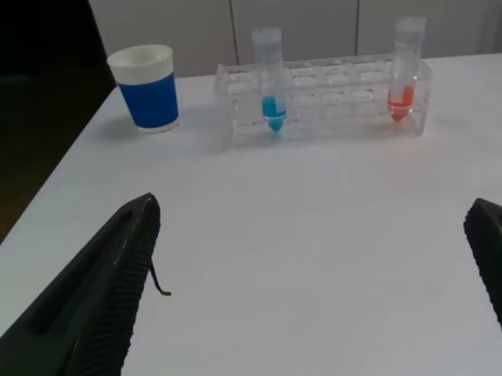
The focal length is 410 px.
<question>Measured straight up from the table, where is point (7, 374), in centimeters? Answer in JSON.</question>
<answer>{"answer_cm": 18.8}</answer>
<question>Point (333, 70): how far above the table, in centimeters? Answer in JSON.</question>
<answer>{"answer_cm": 5.9}</answer>
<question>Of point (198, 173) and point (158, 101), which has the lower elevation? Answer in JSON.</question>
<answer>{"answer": "point (198, 173)"}</answer>
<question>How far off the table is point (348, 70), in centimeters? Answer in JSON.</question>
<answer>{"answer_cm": 5.8}</answer>
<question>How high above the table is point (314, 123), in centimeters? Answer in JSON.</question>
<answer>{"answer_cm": 1.9}</answer>
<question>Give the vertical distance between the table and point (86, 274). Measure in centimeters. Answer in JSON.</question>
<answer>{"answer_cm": 18.4}</answer>
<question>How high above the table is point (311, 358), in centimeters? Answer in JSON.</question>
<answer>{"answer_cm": 0.0}</answer>
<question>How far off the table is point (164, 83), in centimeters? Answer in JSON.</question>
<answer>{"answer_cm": 6.2}</answer>
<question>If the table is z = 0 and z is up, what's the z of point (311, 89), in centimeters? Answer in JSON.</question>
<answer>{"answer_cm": 5.7}</answer>
